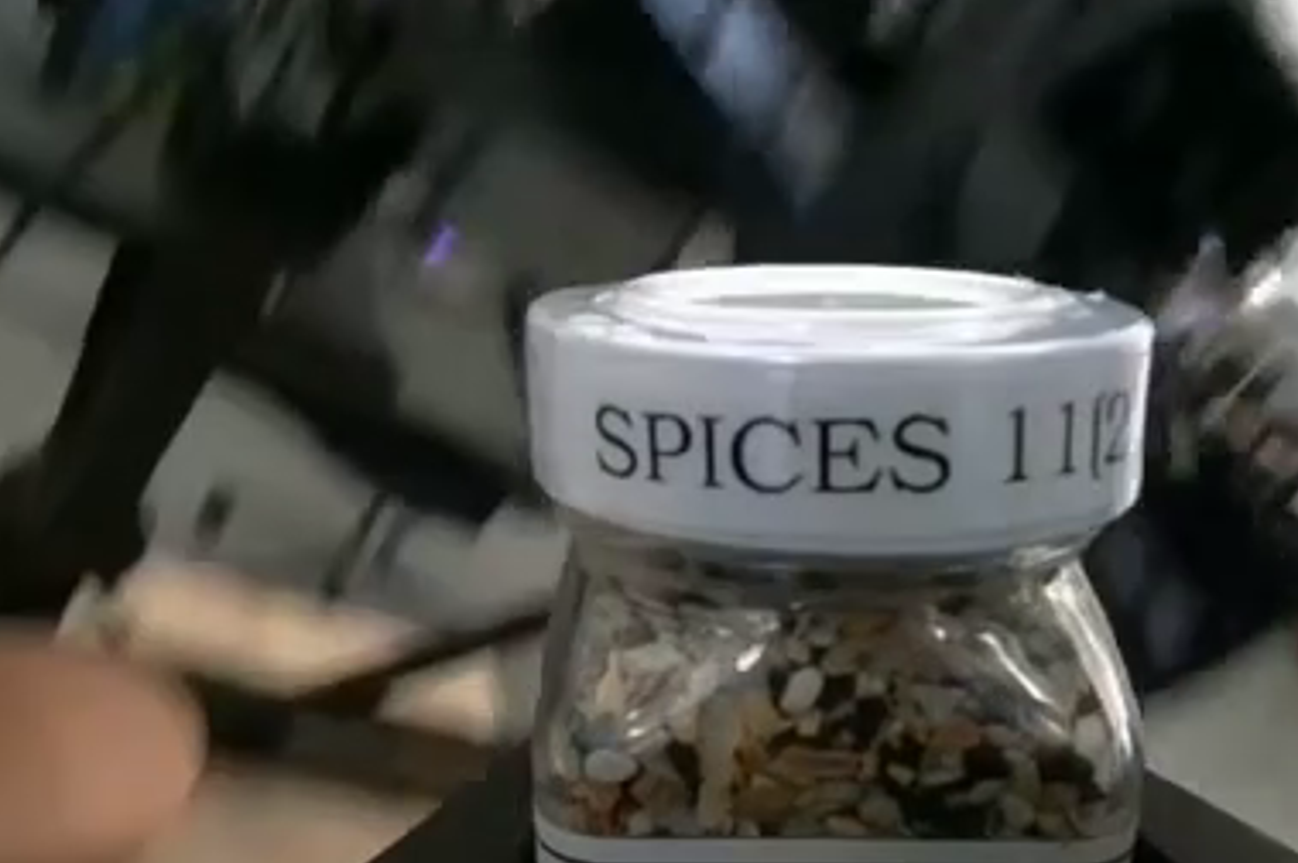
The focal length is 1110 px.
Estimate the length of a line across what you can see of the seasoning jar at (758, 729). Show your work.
Real span ~ 4.1 cm
Edge pixels: (539, 729), (1135, 729)
Span in the image = 1135 - 539 = 596 px
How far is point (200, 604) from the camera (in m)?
0.82
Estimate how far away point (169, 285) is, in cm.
50.7
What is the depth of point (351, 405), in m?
1.13
